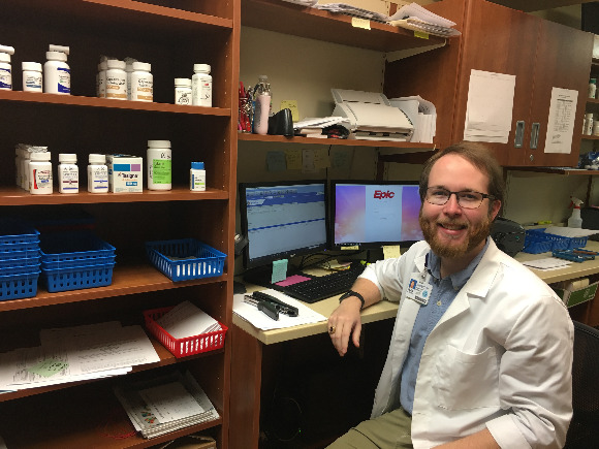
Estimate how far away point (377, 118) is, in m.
2.088
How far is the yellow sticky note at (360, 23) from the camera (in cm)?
182.2
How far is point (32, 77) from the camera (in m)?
1.224
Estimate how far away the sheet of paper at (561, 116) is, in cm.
258.0
